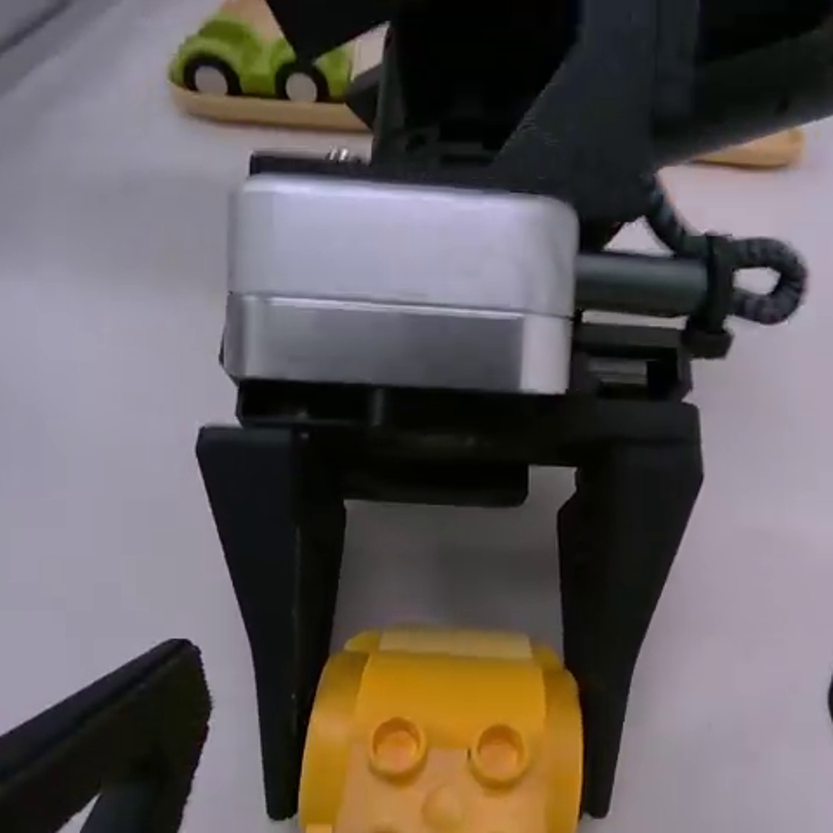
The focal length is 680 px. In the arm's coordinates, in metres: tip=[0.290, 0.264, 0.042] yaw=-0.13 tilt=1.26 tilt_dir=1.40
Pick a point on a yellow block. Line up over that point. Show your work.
Yellow block: at (446, 729)
Spot straight below the gripper: (494, 768)
Offset right in the image ≈ -0.009 m
Offset up in the image ≈ 0.006 m
Image right, in the arm's axes = (cos(yaw), sin(yaw)) = (cos(-0.13), sin(-0.13)) = (0.992, -0.130)
Image up, in the arm's axes = (-sin(yaw), cos(yaw)) = (0.130, 0.992)
Move = offset right × image right + offset up × image up = -0.009 × (0.992, -0.130) + 0.006 × (0.130, 0.992) = (-0.008, 0.007) m
New position = tip + move = (0.290, 0.264) + (-0.008, 0.007) = (0.282, 0.271) m
Distance to move = √((-0.008)² + 0.007²) = 0.011 m
Lined up before the move (within 0.02 m)? 0.011 < 0.02, so yes
